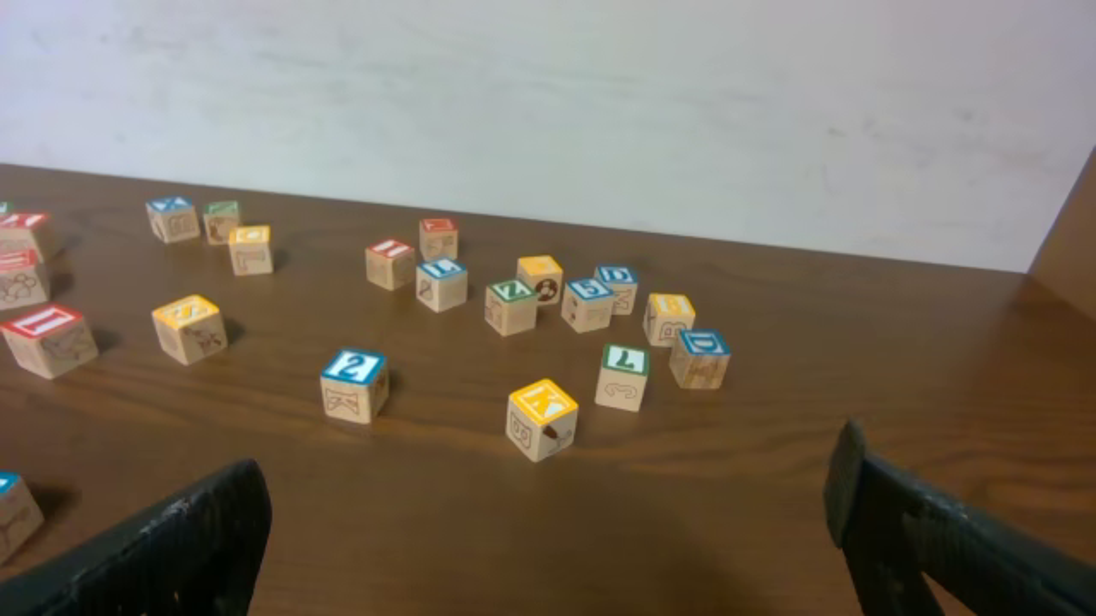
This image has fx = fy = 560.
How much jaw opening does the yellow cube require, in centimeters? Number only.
4.6
